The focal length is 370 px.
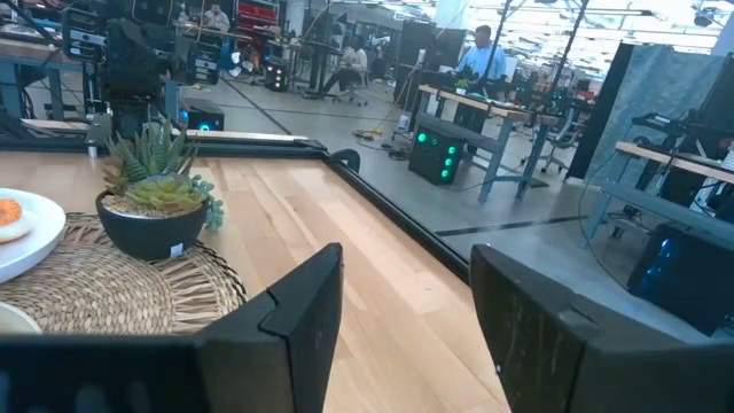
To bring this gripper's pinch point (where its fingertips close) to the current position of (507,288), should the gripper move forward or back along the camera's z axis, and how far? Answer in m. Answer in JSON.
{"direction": "back", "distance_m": 0.028}

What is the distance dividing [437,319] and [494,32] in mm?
3941

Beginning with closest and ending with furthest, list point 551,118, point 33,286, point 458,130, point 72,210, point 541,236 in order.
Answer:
point 33,286
point 72,210
point 541,236
point 551,118
point 458,130

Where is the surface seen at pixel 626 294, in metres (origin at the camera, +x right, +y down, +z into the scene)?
(1.599, 0.542, 2.280)

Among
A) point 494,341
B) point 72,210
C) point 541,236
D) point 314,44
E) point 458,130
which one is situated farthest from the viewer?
point 314,44

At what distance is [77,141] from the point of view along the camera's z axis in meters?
0.613

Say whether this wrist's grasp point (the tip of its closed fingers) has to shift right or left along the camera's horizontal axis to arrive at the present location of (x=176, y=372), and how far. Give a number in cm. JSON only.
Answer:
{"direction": "left", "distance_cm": 2.9}

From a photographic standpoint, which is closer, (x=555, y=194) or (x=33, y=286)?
(x=33, y=286)

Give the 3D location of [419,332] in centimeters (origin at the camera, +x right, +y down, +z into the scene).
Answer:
(5.1, 12.6, 37.3)

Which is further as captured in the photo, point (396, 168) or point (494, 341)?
point (396, 168)

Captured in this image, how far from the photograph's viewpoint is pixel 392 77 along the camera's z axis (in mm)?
4781

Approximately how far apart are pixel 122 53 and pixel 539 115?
316.7cm

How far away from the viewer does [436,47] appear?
13.081ft

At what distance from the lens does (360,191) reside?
687 mm

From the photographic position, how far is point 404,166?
12.540ft

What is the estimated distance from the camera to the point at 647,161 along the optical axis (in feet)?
8.312

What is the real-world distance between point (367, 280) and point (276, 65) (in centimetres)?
486.4

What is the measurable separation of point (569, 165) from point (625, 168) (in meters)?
1.570

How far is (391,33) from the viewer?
15.107ft

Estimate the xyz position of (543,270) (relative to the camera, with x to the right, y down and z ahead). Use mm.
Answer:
(1102, 401, 2337)

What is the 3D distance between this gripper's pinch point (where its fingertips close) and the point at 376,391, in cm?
22.9

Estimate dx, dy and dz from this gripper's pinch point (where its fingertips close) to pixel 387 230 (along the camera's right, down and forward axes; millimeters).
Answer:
(19, 17, 457)

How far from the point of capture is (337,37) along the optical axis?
4.648 meters

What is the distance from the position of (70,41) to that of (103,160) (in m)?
0.222

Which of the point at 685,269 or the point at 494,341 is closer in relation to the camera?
the point at 494,341

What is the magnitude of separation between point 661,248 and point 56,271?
2801mm

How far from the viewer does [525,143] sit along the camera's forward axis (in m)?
3.966
